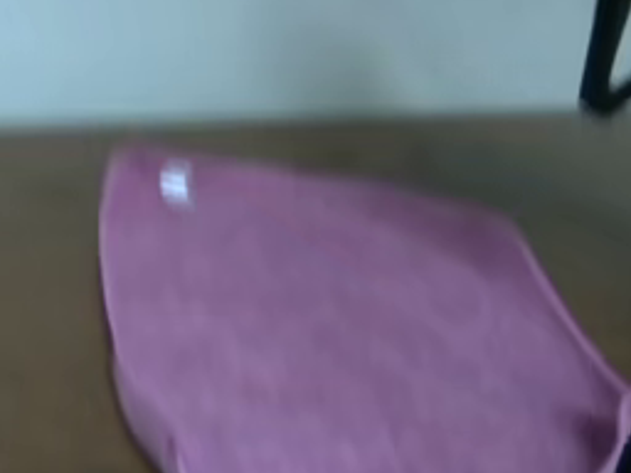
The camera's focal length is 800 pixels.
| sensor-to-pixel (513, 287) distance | 569 mm |
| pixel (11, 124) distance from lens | 597 mm |
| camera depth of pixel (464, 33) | 808 mm |
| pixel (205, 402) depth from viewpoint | 403 mm |
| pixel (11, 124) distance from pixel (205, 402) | 314 mm |
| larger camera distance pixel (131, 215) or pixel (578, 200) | Pixel (578, 200) |
